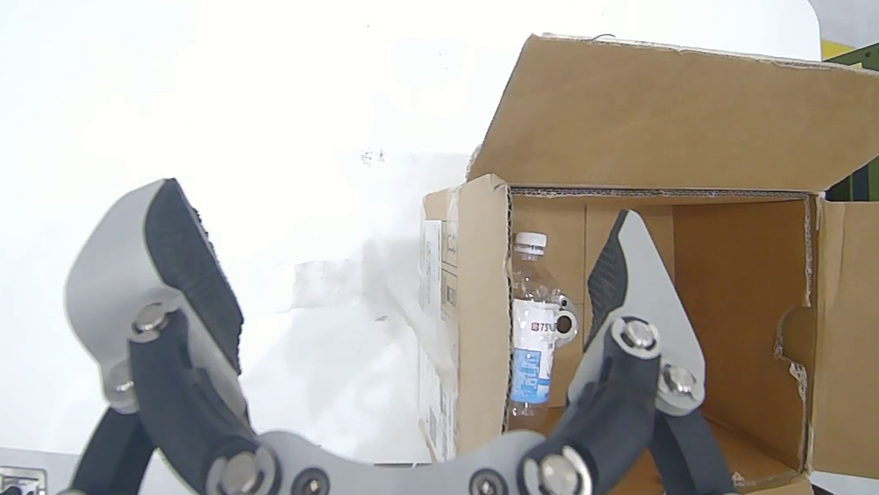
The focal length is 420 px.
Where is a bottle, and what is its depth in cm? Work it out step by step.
Location: (537, 297)
Edge pixels: (537, 418), (539, 234)
Apparent span = sqrt((539 - 537)**2 + (418 - 234)**2) = 184 px
True span ~ 17.5 cm
Depth = focal length * true span / apparent span = 420 * 17.5 / 184 = 39.9 cm
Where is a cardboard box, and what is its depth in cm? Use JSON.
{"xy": [837, 319], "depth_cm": 31.6}
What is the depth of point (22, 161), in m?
0.387
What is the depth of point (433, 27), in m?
0.455
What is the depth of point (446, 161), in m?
0.452
